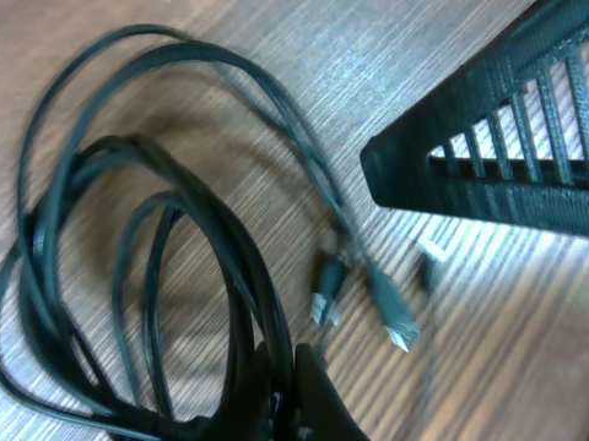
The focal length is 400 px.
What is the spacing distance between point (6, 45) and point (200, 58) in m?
0.075

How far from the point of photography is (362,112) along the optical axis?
0.208 meters

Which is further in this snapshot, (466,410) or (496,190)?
(466,410)

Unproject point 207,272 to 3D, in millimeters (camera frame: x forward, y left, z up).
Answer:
(179, 39, -24)

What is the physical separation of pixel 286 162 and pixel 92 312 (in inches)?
4.25

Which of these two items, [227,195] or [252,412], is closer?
[252,412]

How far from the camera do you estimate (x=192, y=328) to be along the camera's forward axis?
0.176m

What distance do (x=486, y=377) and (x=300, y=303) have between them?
0.423 ft

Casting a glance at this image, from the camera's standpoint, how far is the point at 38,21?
0.157 metres

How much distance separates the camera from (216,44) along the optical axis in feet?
0.597

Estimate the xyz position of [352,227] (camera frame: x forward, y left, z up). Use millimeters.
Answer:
(205, -30, -3)

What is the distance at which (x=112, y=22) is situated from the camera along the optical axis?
166mm

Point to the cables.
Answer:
(34, 250)

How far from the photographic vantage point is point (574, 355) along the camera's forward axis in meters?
0.261

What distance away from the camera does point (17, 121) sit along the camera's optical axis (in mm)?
154

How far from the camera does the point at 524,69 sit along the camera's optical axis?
74 millimetres

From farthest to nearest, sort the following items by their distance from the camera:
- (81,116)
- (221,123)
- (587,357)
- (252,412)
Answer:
(587,357) → (221,123) → (81,116) → (252,412)

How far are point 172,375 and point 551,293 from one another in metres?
0.233
